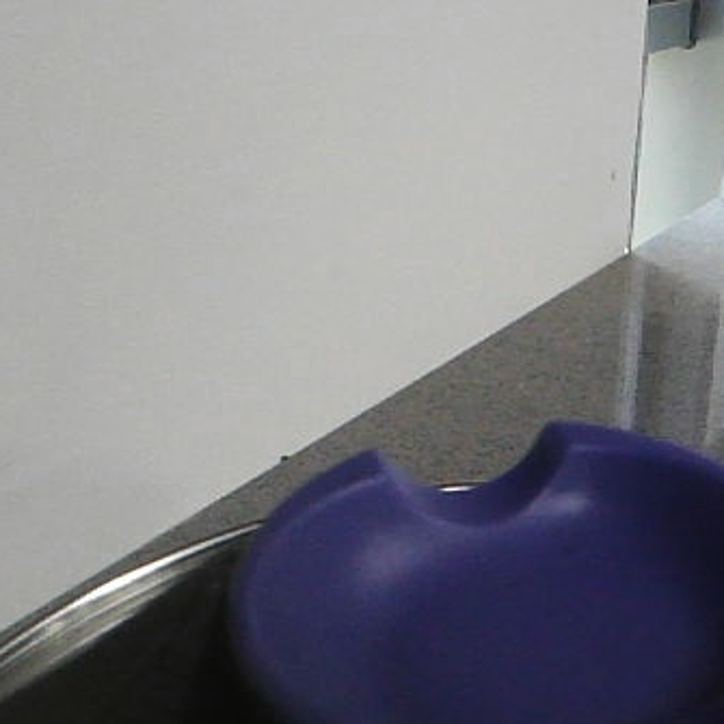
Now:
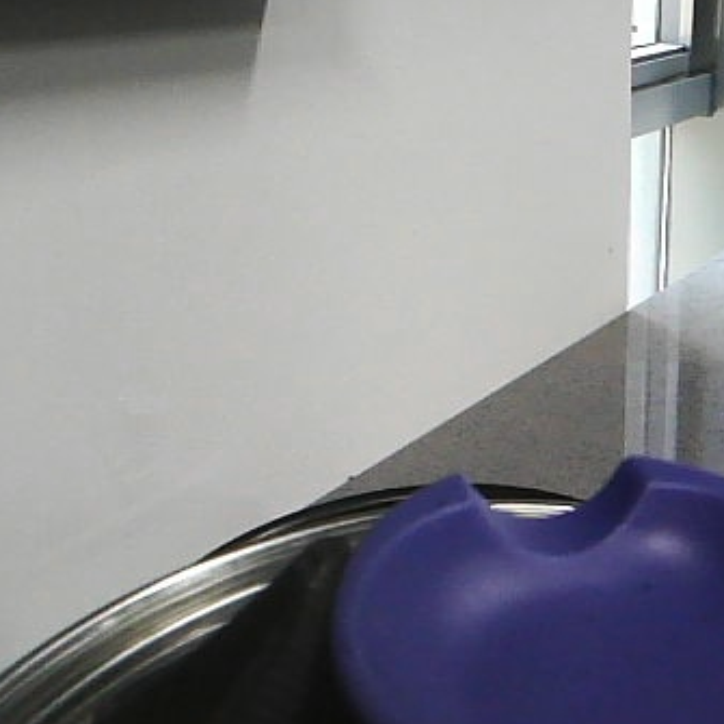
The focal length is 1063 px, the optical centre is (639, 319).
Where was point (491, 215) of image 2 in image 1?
[480, 112]
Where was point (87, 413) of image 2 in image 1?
out of view
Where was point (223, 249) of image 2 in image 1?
[99, 114]
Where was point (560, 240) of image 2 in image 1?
[559, 157]
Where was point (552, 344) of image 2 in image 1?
[541, 289]
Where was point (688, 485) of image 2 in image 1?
moved
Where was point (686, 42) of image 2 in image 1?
out of view
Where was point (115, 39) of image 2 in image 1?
out of view
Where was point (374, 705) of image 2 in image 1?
on the gripper
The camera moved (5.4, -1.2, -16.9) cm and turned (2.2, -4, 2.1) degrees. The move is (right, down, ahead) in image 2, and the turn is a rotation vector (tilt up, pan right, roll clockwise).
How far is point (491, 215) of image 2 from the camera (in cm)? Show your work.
Match in image 1: (480, 112)
Lens distortion: small
Corrected for the turn = (480, 112) rotated by (-2.2, 4, -2.1) degrees = (549, 160)
Shift in x = 549 − 491 = 58 px
Pixels from centre = 549 − 639 = -90 px
Depth = (focal length × move right − pixels from centre × move ahead) ÷ shift = (1063 × 5.4 − (-90) × (-16.9)) ÷ 58 = (5740.2 − 1521) ÷ 58 = 4219.2 ÷ 58 = 72.7 cm
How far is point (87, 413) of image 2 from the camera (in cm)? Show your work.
Match in image 1: out of view, so can't triangulate
Depth ≈ 48.2 cm
